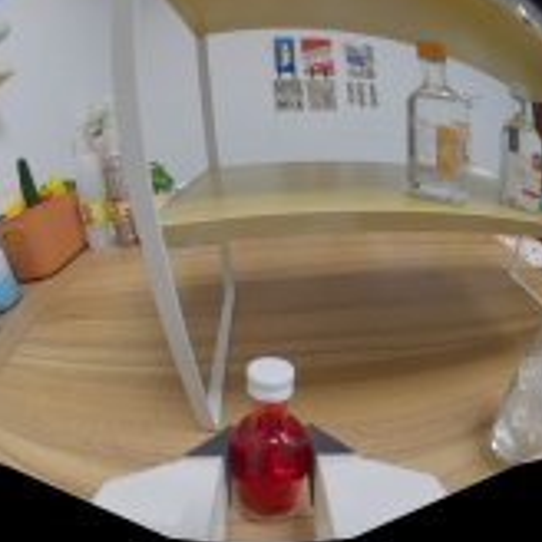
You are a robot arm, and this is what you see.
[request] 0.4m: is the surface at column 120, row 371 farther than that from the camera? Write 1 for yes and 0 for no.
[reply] 0
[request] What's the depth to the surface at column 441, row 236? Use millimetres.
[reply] The estimated depth of the surface at column 441, row 236 from the camera is 526mm.
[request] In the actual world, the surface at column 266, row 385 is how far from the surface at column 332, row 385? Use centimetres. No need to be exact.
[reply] Measured point to point, the surface at column 266, row 385 and the surface at column 332, row 385 are 16cm apart.
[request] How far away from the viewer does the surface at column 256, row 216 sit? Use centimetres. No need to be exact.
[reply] Seen from the camera, the surface at column 256, row 216 lies at a depth of 12cm.
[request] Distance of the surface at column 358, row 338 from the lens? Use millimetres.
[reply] The depth of the surface at column 358, row 338 is 275mm.
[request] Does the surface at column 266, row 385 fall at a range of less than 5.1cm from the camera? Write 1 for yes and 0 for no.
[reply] 0
